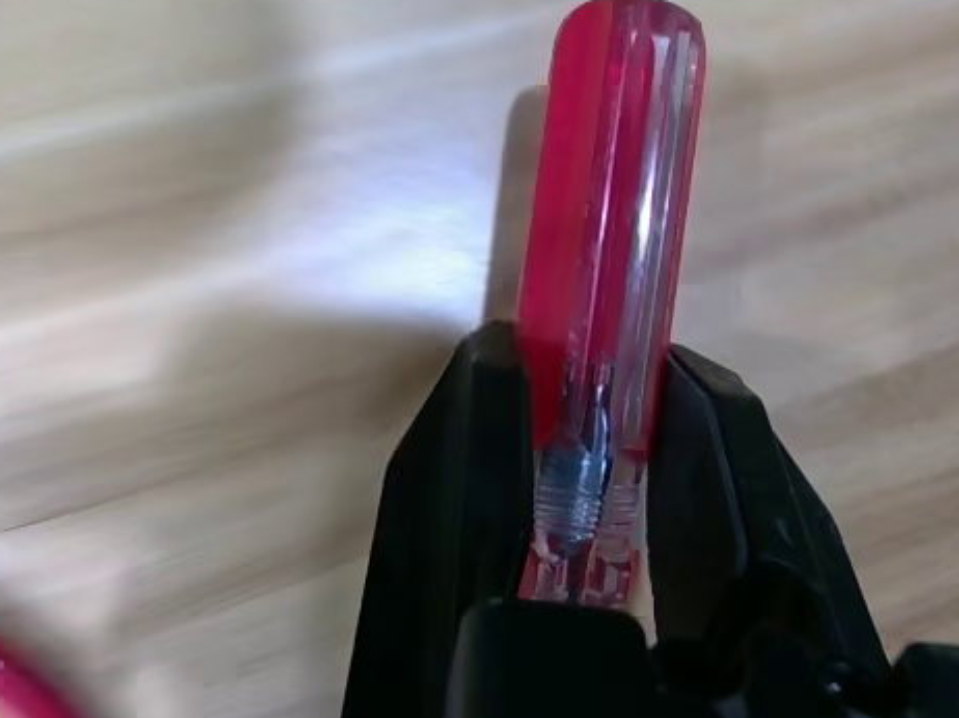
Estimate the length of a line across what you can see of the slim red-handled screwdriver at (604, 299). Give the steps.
Real size: about 2.2 cm
Opposite edges: (522, 288), (672, 309)
Apparent size = sqrt((672 - 522)^2 + (309 - 288)^2) = 151 px
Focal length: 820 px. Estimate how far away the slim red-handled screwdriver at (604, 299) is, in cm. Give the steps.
Distance from the camera = focal length * real size / apparent size = 820 * 2.2 / 151 = 11.9 cm
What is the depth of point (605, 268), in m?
0.118
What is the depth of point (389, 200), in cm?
14.4
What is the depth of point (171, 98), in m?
0.142
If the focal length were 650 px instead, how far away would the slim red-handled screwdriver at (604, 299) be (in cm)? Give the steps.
Distance from the camera = focal length * real size / apparent size = 650 * 2.2 / 151 = 9.5 cm
